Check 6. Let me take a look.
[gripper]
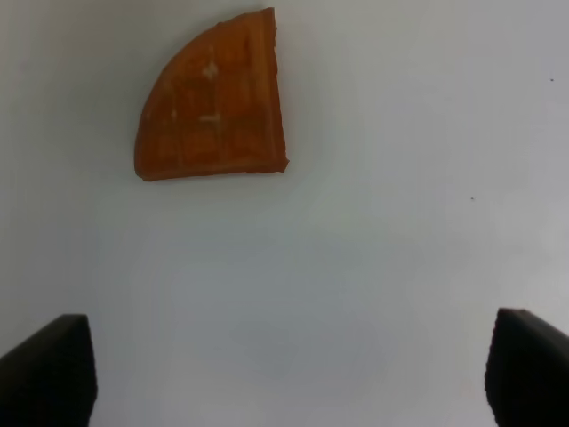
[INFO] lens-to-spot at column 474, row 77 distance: 29.4cm
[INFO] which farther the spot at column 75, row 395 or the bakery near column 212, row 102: the bakery near column 212, row 102
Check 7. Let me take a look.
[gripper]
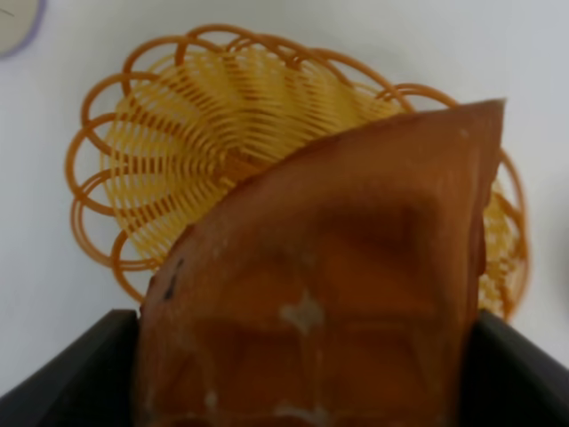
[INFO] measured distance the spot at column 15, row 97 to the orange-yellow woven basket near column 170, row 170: 10.3cm
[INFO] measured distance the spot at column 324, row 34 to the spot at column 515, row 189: 11.1cm
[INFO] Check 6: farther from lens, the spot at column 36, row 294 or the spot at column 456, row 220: the spot at column 36, row 294
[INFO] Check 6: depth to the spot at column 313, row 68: 30.6cm
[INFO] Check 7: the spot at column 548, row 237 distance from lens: 23.3cm
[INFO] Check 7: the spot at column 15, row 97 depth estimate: 28.5cm
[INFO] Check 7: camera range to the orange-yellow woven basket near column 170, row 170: 25.1cm
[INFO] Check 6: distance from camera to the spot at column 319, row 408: 32.9cm
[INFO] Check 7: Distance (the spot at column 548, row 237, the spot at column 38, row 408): 21.3cm
